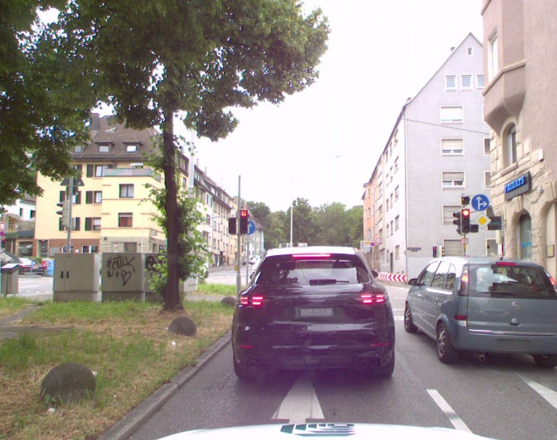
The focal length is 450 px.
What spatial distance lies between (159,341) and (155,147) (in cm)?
489

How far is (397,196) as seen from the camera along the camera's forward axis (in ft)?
140

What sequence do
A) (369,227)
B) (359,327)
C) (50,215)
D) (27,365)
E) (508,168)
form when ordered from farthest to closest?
(369,227) → (50,215) → (508,168) → (27,365) → (359,327)

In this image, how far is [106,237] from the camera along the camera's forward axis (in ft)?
159

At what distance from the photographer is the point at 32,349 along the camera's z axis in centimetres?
596

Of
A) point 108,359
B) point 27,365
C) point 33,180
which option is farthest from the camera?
point 33,180

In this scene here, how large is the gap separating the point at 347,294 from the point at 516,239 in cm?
1313

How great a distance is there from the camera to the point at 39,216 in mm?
53091

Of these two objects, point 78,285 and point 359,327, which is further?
point 78,285

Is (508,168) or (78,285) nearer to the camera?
(78,285)

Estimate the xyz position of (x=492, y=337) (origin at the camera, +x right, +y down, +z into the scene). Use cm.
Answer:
(294, 158, 588)

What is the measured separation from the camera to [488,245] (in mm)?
35157

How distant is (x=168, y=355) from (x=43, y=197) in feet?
18.7

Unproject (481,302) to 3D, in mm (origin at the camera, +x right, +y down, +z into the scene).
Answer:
(2809, 1124, 5964)

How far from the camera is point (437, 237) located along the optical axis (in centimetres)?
3511

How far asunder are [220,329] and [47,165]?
5404 millimetres

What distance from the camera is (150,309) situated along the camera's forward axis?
10309 millimetres

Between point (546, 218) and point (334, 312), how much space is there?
11657 millimetres

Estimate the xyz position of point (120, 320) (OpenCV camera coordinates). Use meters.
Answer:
(-3.08, 1.97, 9.04)

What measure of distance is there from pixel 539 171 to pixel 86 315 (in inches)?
517

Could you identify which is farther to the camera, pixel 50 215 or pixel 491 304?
pixel 50 215

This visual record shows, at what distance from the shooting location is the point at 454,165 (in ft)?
117

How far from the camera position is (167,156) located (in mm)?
10110
